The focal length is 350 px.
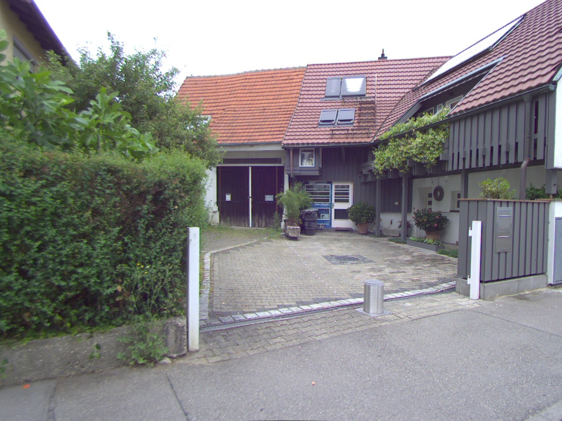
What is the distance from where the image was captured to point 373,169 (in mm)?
13564

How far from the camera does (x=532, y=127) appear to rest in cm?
723

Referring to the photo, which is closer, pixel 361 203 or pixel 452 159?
pixel 452 159

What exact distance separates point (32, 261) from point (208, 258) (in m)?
5.53

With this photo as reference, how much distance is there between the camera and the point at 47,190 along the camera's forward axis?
8.64ft

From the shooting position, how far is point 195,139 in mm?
11949

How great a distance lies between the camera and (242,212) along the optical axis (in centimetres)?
1664

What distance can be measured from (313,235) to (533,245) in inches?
308

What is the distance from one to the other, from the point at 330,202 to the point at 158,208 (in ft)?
42.3

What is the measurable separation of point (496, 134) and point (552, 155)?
4.50 feet

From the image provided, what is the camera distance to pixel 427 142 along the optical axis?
31.8 feet

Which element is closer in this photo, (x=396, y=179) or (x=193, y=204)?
(x=193, y=204)

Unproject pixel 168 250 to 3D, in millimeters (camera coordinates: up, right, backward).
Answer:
(-353, -1033, -3216)

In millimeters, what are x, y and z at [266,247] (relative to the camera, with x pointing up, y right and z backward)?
(-1017, -424, -10017)

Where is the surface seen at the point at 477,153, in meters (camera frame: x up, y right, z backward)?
(1.33, 4.73, -8.21)

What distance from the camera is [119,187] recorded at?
9.70 feet

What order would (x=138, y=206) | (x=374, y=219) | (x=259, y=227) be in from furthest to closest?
(x=259, y=227) → (x=374, y=219) → (x=138, y=206)

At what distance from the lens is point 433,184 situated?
13.0 m

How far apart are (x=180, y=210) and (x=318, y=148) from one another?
41.8 ft

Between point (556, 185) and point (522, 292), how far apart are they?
3933 mm

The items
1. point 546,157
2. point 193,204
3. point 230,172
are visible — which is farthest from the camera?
point 230,172

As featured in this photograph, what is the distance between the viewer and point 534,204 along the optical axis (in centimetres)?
640

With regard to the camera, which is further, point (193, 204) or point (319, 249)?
point (319, 249)
